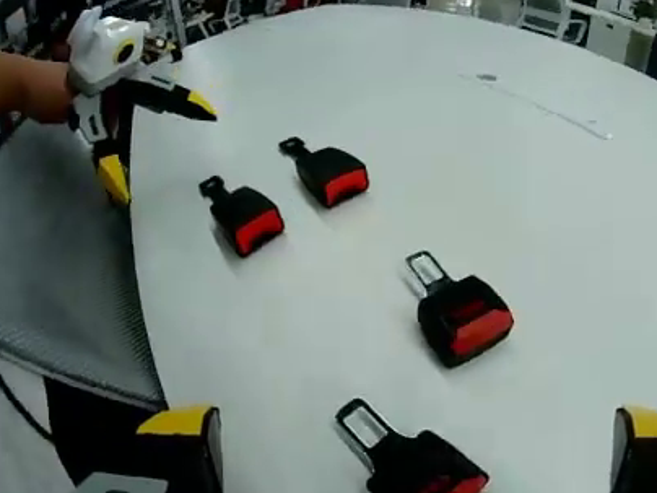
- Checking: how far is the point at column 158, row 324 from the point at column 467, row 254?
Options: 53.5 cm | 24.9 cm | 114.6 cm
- 24.9 cm
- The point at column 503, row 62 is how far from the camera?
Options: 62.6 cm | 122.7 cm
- 62.6 cm
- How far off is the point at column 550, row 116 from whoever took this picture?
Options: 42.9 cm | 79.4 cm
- 42.9 cm
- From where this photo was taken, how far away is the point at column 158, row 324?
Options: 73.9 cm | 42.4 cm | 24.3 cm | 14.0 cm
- 24.3 cm
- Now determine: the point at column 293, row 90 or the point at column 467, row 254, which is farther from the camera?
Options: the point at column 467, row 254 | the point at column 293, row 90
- the point at column 293, row 90
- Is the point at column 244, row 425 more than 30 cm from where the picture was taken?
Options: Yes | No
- No
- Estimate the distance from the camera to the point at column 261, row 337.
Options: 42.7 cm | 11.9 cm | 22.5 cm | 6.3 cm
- 22.5 cm
